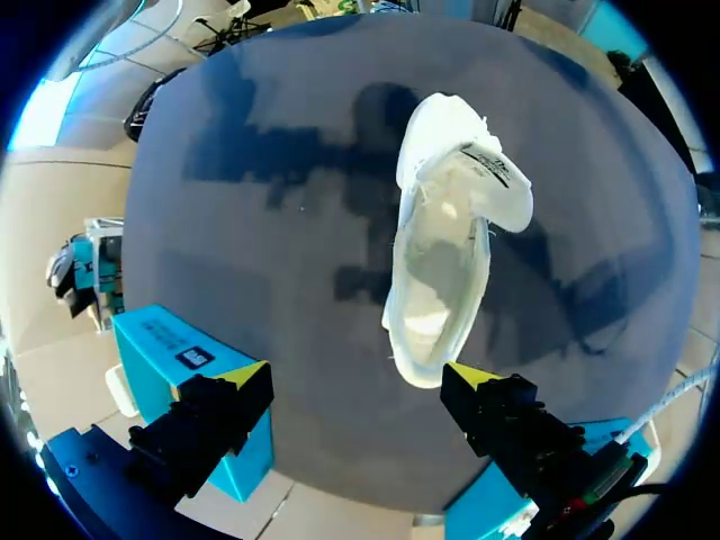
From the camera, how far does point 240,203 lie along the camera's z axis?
0.319 meters

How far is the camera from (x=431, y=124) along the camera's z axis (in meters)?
0.184

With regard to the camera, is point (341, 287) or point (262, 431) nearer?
point (341, 287)

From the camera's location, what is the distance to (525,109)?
198 mm

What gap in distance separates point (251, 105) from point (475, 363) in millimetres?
519

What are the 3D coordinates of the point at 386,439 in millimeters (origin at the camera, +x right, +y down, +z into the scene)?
(45, 255, 307)

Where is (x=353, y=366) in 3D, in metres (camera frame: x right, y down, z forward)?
(-0.006, 0.121, 0.304)

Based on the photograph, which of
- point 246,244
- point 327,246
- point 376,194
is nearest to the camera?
point 376,194

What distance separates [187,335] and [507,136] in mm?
592

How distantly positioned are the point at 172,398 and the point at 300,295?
1.928ft

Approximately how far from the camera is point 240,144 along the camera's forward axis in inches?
12.17

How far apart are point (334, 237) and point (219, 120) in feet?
1.088

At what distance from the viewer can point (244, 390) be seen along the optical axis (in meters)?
0.076

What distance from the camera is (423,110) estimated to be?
18.9cm

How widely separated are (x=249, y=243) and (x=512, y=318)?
1.216 feet

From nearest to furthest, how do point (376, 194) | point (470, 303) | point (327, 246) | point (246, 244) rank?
point (470, 303), point (376, 194), point (327, 246), point (246, 244)

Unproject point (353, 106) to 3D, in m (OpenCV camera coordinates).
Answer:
(-0.005, -0.225, 0.258)

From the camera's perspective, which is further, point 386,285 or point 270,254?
point 270,254

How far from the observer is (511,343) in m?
0.246

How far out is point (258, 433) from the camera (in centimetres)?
32.4

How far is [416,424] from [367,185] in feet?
1.098

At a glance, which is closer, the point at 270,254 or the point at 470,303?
the point at 470,303

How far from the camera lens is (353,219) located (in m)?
0.279
